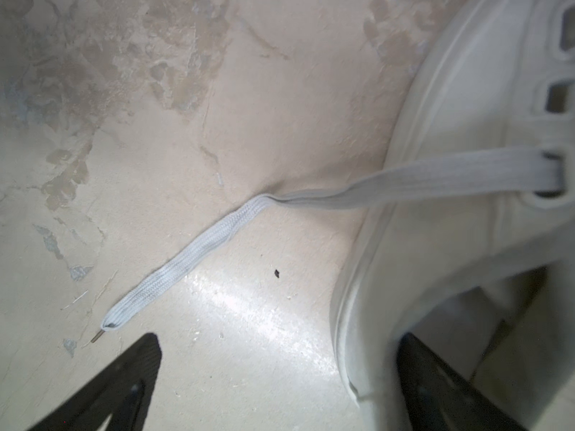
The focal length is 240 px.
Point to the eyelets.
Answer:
[552,175]

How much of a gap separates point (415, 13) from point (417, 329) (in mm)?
164

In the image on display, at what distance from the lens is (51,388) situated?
0.232 meters

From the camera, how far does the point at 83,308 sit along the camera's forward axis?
0.214m

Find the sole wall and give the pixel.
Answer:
(349, 297)

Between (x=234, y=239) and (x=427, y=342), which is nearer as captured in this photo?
(x=427, y=342)

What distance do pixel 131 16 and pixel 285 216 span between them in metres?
0.183

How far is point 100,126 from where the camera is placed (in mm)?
192

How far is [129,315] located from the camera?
8.06 inches

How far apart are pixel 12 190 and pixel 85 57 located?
0.459 ft

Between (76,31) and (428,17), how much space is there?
258mm

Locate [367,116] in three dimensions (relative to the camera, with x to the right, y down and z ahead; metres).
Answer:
(0.049, -0.058, 0.154)

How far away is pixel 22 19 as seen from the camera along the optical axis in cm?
19.7

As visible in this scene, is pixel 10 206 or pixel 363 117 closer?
pixel 363 117

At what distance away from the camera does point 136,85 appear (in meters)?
0.182

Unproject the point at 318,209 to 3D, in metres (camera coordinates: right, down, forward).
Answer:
(0.020, -0.004, 0.165)

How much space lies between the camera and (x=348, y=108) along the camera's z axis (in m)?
0.155

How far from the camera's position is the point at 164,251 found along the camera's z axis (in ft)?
0.628

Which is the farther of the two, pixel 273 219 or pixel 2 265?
pixel 2 265
